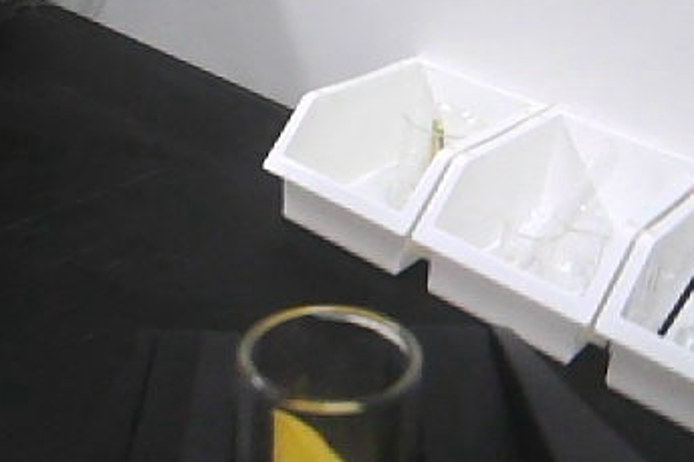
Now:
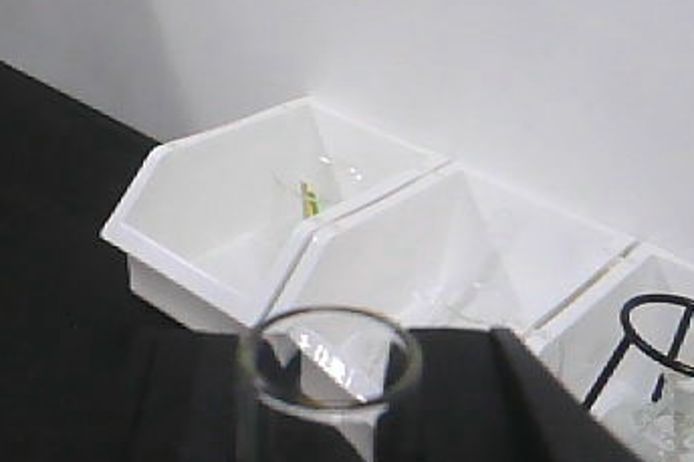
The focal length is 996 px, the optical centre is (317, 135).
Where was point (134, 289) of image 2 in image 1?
[285, 214]
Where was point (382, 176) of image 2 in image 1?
[488, 121]
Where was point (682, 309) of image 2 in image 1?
out of view
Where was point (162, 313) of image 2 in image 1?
[310, 233]
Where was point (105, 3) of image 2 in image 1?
out of view
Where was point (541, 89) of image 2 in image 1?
[633, 42]
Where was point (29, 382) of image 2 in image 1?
[221, 280]
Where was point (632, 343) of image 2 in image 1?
out of view
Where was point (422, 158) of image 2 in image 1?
[525, 104]
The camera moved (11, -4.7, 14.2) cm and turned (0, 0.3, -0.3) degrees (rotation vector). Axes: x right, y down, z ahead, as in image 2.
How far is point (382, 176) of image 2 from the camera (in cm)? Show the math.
In image 1: (488, 121)
Lens distortion: small
With the camera's turn undone = (488, 121) rotated by (0, -0.3, 0.3) degrees = (483, 122)
Parallax in x = 483 - 382 = 101 px
Pixels from centre = 483 - 317 = 166 px
Depth = (focal length * move right - pixels from centre * move ahead) / parallax = (996 * 11 - 166 * 14.2) / 101 = (10956 - 2357.2) / 101 = 8598.8 / 101 = 85.1 cm
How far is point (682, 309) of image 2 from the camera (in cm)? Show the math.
In image 1: out of view, so can't triangulate
Depth by eye ≈ 64.1 cm
